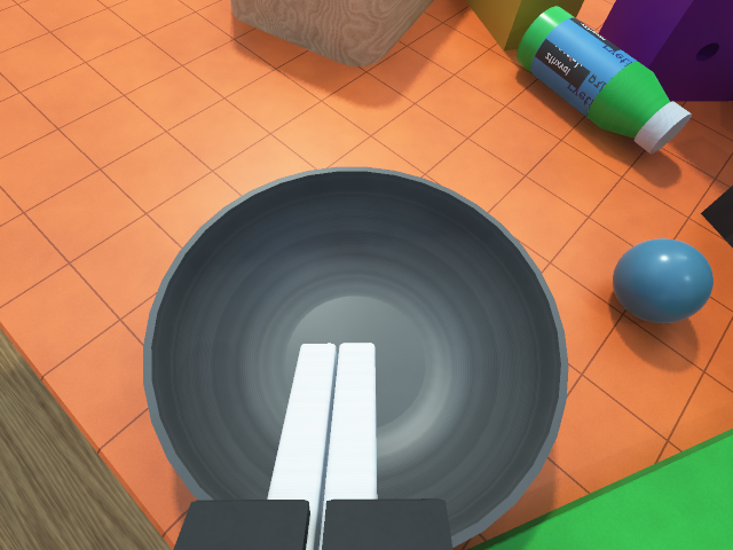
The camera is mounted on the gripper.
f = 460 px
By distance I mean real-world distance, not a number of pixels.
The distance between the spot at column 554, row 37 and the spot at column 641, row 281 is 18.4 centimetres.
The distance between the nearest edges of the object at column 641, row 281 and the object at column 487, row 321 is 5.8 centimetres.
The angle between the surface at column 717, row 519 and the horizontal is 0 degrees.
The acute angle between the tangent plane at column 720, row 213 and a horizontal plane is 90 degrees.
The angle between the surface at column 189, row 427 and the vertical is 29 degrees.
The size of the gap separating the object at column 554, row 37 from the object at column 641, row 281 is 8.2 centimetres.
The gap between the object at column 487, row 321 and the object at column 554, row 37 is 14.6 centimetres.
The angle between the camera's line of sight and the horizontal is 60 degrees.
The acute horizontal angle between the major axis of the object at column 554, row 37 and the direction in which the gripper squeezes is 55 degrees.
